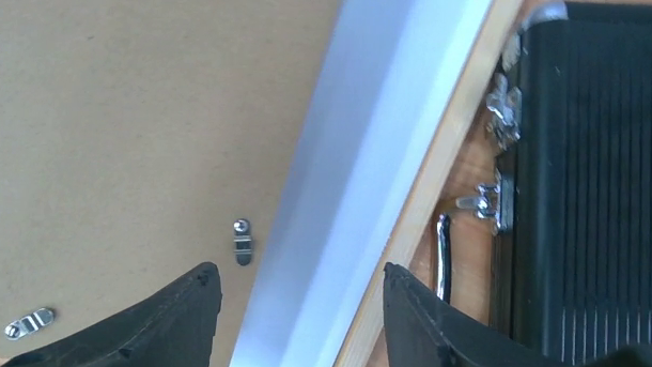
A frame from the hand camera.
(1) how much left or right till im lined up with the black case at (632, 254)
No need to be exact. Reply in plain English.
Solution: With respect to the gripper tips, the lateral displacement of the black case at (632, 254) is 16cm right.
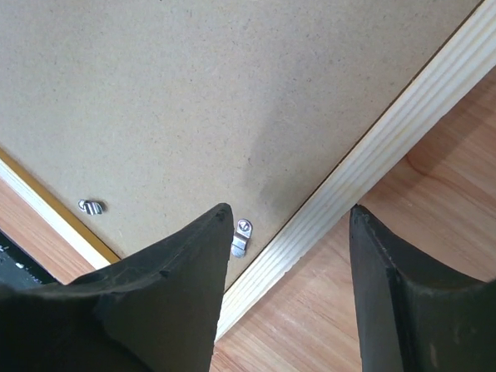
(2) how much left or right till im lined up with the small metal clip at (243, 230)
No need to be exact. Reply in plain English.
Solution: With respect to the gripper tips, the lateral displacement of the small metal clip at (243, 230) is 2cm left.
